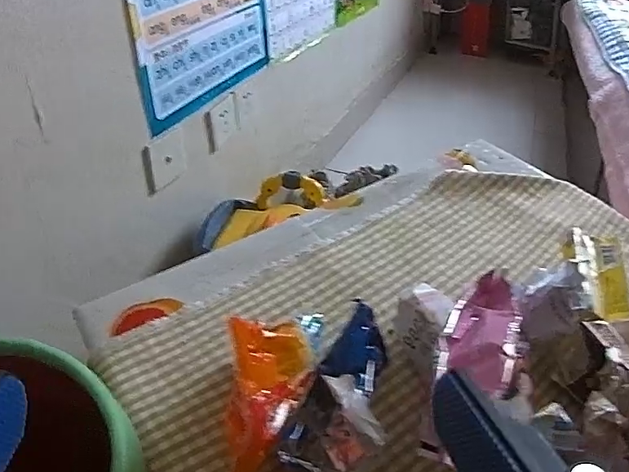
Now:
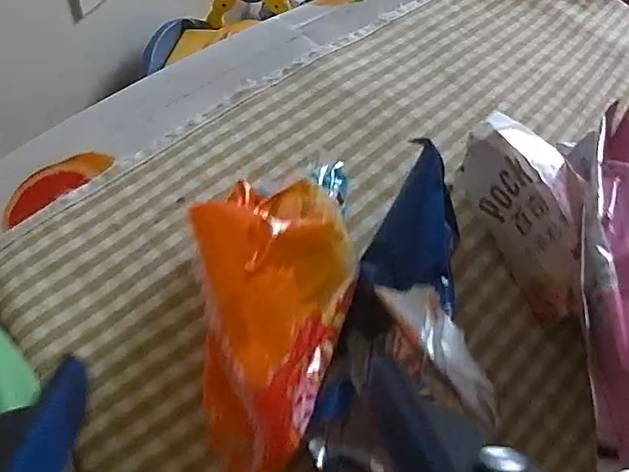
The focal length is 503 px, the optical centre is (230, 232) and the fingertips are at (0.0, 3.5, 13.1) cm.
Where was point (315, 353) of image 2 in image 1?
[283, 404]
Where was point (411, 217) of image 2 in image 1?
[346, 341]
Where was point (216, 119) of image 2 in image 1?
[250, 285]
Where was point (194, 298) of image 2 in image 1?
[226, 384]
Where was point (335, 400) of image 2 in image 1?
[296, 433]
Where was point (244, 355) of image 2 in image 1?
[243, 401]
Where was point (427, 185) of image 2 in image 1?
[356, 325]
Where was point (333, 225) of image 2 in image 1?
[298, 339]
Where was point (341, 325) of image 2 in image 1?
[304, 394]
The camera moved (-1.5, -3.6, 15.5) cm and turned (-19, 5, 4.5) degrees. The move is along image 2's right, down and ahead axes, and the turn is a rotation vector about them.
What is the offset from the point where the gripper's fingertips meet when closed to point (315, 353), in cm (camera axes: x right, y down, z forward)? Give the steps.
Match in image 1: (283, 404)
Lens distortion: too large to triangulate
Estimated depth ≈ 14.1 cm
Right of the camera = (x - centre x) · depth / focal length = (315 - 230) · 14.1 / 503 = 2.4 cm
Down from the camera = (y - centre y) · depth / focal length = (353 - 232) · 14.1 / 503 = 3.4 cm
From the fingertips = (right, down, depth) - fingertips = (2.4, 3.4, 14.1) - (0.0, 3.5, 13.1) = (2.4, -0.1, 1.0) cm
Is that point where the fingertips would close? maybe
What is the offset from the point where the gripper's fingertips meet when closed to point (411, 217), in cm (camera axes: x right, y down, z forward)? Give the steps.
Match in image 1: (346, 341)
Lens distortion: small
With the camera's turn undone = (346, 341) rotated by (19, -5, -4.5) degrees = (300, 164)
Shift in x = 300 - 411 = -111 px
Pixels from centre = 300 - 230 = 70 px
Depth = (focal length · move right - pixels from centre · move ahead) / shift = (503 · (-1.5) - 70 · 15.5) / (-111) = (-754.5 - 1085) / (-111) = -1839.5 / (-111) = 16.6 cm
Right of the camera ≈ 6.2 cm
Down from the camera ≈ -0.5 cm
From the fingertips = (right, down, depth) - fingertips = (6.2, -0.5, 16.6) - (0.0, 3.5, 13.1) = (6.2, -4.0, 3.5) cm
Is that point where the fingertips would close? no
